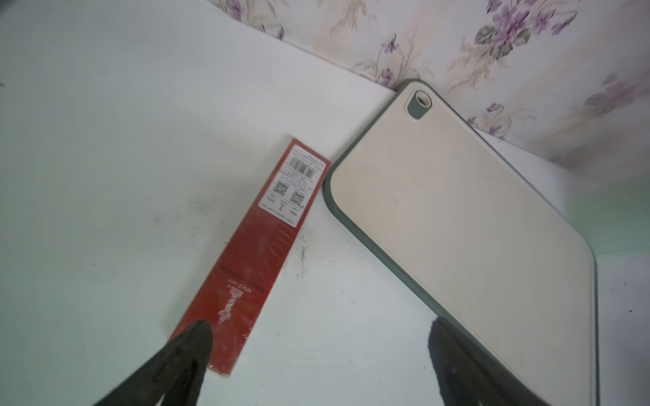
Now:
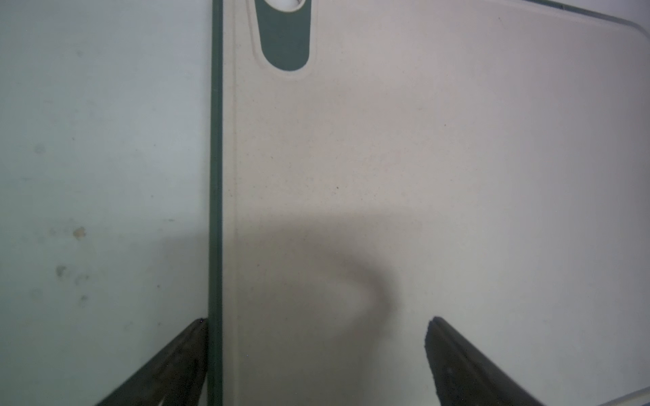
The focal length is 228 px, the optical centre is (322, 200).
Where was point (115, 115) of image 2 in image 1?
[297, 392]
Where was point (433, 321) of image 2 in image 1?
on the gripper
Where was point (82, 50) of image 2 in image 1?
[284, 344]
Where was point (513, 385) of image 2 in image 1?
on the gripper
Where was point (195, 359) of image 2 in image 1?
on the gripper
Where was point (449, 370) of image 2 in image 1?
on the gripper
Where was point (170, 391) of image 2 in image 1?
on the gripper
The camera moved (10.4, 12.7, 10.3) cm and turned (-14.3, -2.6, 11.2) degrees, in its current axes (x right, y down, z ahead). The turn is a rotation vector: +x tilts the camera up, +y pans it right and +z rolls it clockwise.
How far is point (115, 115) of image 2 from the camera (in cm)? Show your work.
Same point in image 1: (297, 392)
Lens distortion: small, but non-square pixels can throw off triangulation
Depth by eye ≈ 10.1 cm
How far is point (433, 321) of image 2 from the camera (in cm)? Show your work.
Same point in image 1: it moves with the camera, so can't triangulate
Depth by eye ≈ 9.2 cm
